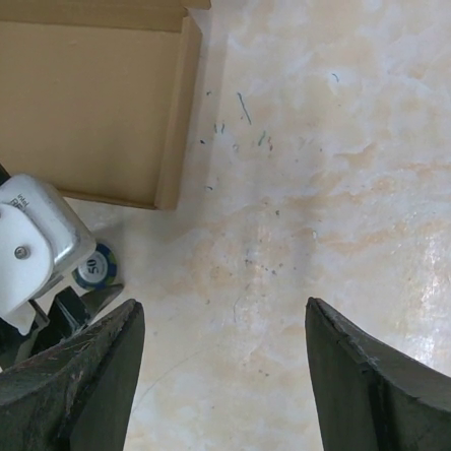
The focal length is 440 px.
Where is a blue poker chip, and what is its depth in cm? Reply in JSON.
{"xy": [97, 271], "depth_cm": 34.9}
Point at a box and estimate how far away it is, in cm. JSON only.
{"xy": [66, 75], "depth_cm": 34.5}
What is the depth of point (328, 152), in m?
0.305
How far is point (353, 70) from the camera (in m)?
0.297
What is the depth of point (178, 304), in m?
0.338
